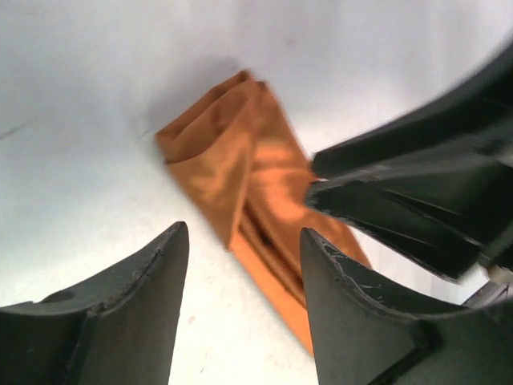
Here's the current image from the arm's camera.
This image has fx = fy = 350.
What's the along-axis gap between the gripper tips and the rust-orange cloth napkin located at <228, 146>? Approx. 2.0 in
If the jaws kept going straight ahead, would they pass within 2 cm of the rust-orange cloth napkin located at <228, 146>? Yep
